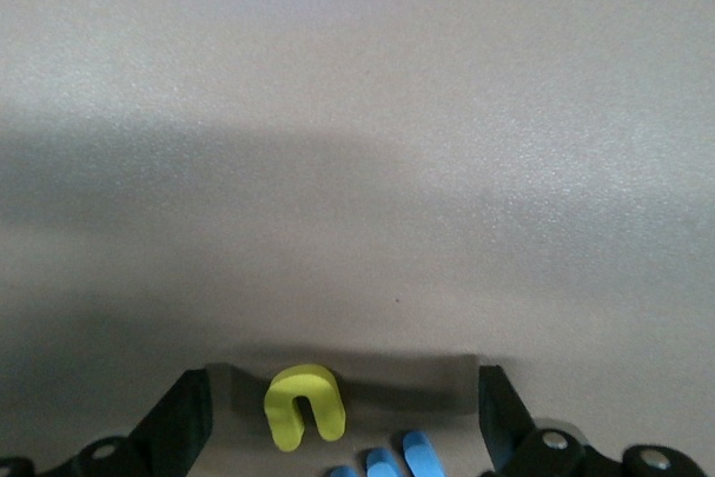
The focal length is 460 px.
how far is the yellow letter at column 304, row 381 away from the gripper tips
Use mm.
23 millimetres
